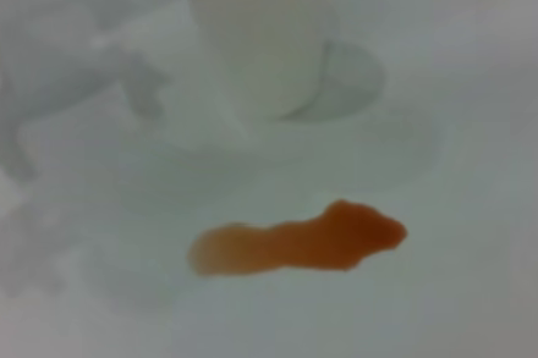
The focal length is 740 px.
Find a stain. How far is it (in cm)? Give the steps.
Position in the image: (330, 240)
Opposite edges: (196, 241), (406, 233)
Size in pixels = √((406 − 196)² + (241 − 233)²) = 210 px
Real size ≈ 9.2 cm
Depth = focal length × real size / size in pixels = 740 × 9.2 / 210 = 32.4 cm
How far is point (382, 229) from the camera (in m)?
0.32
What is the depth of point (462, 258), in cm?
30.9
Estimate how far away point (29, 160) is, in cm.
37.2
